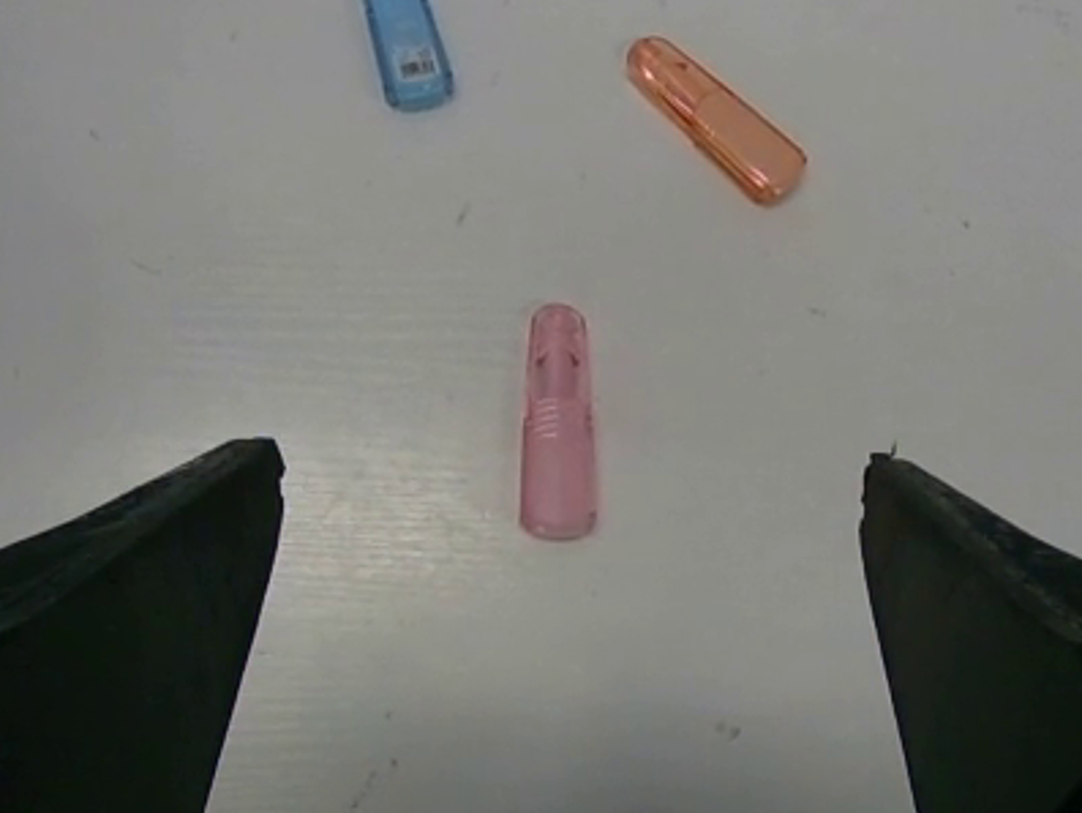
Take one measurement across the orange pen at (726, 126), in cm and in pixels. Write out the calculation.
Real size ~ 8.7 cm
Opposite edges: (638, 40), (792, 190)
Size in pixels = sqrt((792 - 638)**2 + (190 - 40)**2) = 215 px
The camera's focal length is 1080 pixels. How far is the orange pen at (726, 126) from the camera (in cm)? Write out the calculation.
Distance from the camera = focal length * real size / size in pixels = 1080 * 8.7 / 215 = 43.7 cm
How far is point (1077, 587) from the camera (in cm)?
9.4
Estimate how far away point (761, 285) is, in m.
0.419
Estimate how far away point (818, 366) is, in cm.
41.4
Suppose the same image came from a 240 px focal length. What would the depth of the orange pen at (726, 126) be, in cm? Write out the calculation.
Distance from the camera = focal length * real size / size in pixels = 240 * 8.7 / 215 = 9.7 cm
